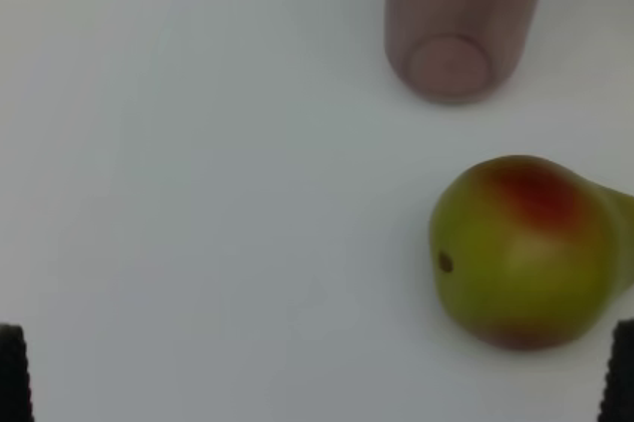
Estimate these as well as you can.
**Suppose the image were accidentally flipped top-to-bottom. On which side of centre would the pear then be, left or right?**
right

**Suppose you trimmed away the right half of the picture. Would most of the pear remain?**
no

